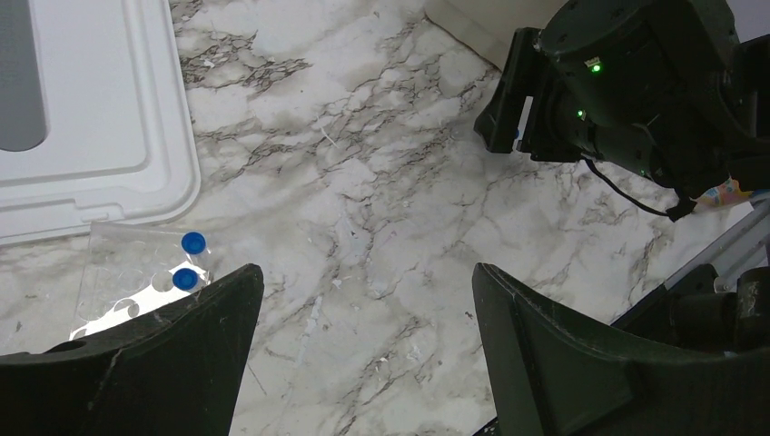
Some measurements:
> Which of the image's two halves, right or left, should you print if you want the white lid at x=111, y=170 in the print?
left
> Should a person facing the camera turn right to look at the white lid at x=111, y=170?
yes
